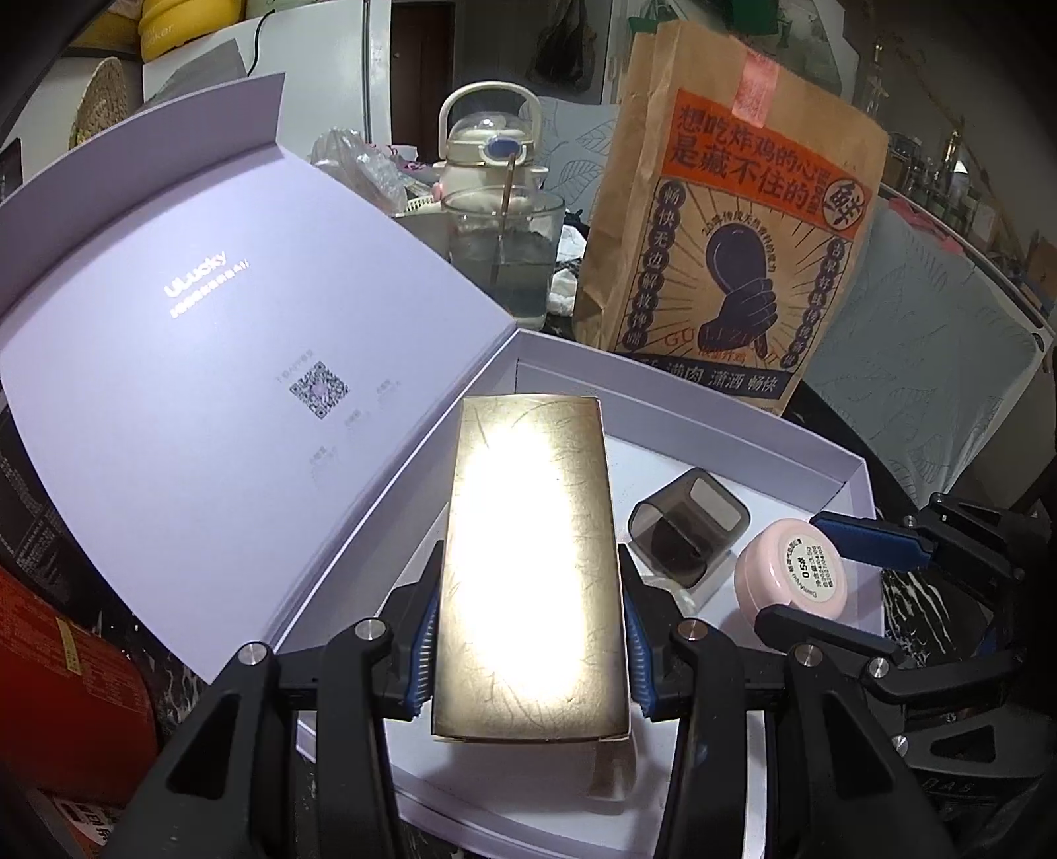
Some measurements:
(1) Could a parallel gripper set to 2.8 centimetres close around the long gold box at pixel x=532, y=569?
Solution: no
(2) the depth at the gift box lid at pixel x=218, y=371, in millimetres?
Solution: roughly 120 millimetres
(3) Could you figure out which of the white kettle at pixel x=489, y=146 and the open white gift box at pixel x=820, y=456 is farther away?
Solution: the white kettle
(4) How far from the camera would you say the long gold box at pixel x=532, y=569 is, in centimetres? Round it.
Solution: roughly 9 centimetres
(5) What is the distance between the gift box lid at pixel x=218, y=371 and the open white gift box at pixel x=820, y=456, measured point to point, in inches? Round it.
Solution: roughly 12 inches
